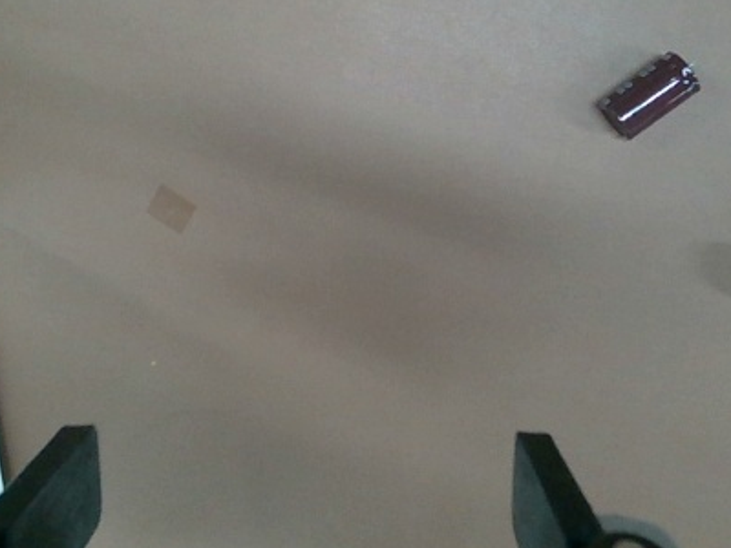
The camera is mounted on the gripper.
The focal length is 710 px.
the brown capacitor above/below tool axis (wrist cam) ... Up 9.1 cm.
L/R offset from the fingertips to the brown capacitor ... Right 19.4 cm.
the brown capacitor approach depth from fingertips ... 26.2 cm.
